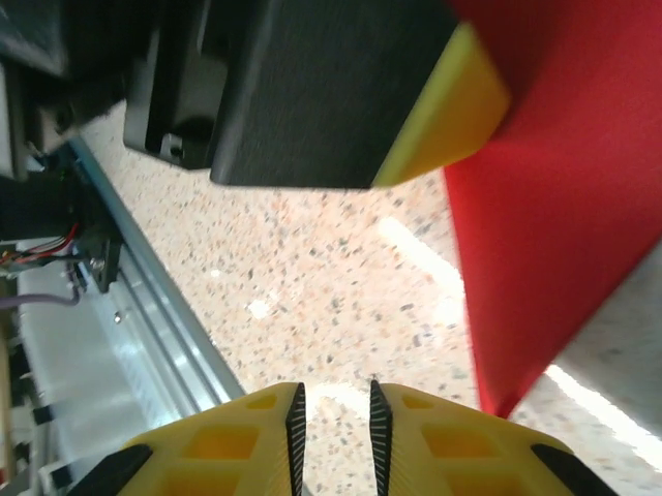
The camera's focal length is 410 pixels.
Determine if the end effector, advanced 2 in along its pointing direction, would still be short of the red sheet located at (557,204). No.
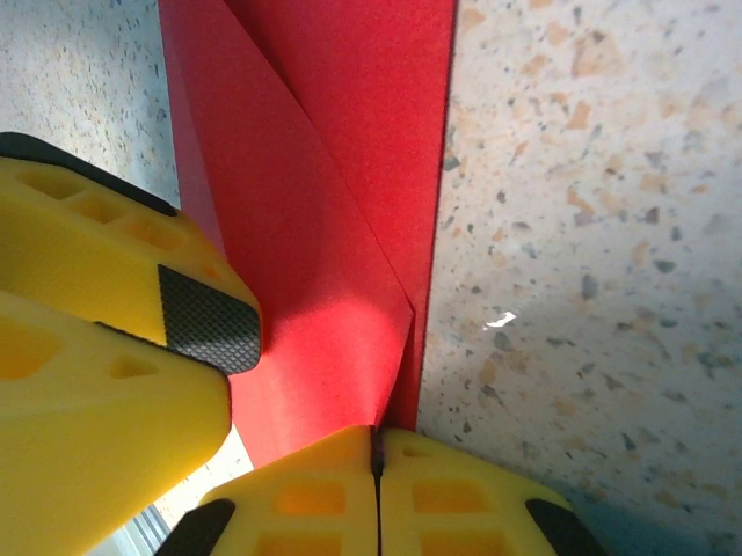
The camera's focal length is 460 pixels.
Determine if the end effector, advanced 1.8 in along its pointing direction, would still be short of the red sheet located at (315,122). No.
